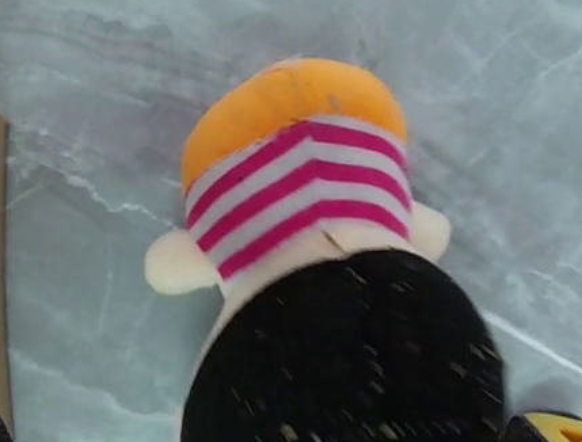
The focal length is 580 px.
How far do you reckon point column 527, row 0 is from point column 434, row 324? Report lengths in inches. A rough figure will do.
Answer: 8 inches.
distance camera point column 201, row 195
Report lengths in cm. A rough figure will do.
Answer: 19 centimeters.
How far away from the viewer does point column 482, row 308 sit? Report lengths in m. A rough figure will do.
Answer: 0.23 meters.
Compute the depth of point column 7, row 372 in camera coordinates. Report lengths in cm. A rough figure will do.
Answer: 23 centimeters.
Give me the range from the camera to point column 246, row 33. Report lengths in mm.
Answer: 268 millimeters.
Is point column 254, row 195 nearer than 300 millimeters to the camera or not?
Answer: Yes.
